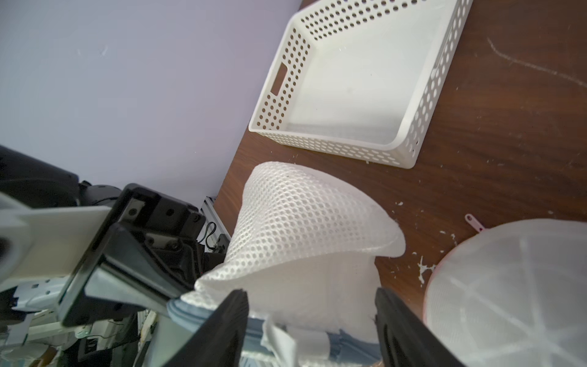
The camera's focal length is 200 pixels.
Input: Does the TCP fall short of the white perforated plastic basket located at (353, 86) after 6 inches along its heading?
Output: Yes
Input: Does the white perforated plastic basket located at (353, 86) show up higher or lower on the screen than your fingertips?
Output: In the photo, the white perforated plastic basket located at (353, 86) appears higher than the fingertips.
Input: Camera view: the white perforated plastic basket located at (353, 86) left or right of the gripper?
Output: Hmm, right.
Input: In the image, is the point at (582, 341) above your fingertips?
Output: No.
